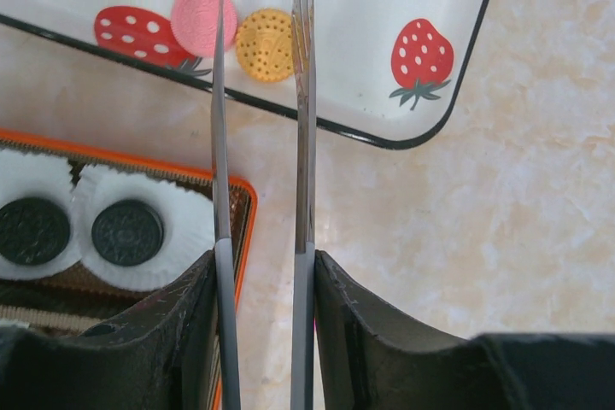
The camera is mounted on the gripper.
Operator: The pink cookie at (202, 20) is fixed in place; which horizontal direction should the strawberry-printed tray at (359, 94) be shifted to reach it?
Robot: Left
Operator: To reach the pink cookie at (202, 20), which vertical direction in the picture must the strawberry-printed tray at (359, 94) travel?
Robot: Up
Operator: Along the gripper's pointing axis, does a displacement of 8 centimetres bring the fingertips beyond the plane level with the orange cookie at (267, 44)? Reply YES or NO.
Robot: NO
Operator: Given the location of the strawberry-printed tray at (359, 94), what camera-frame translation (left/right, up/down, forward/back) would bring the orange cookie at (267, 44) to it?
Robot: 6.7 centimetres to the right, 2.8 centimetres down, 2.0 centimetres forward
